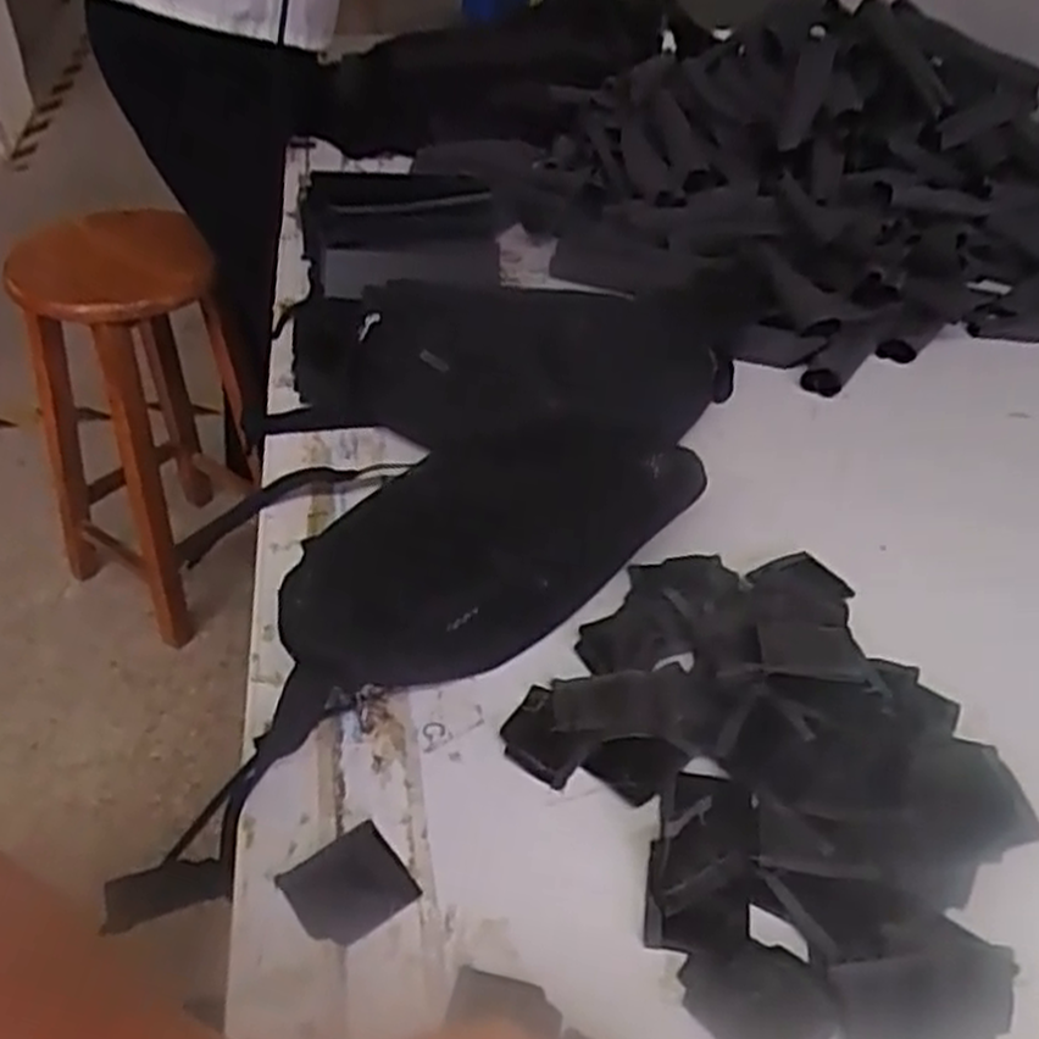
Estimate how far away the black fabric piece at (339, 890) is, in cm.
47.4
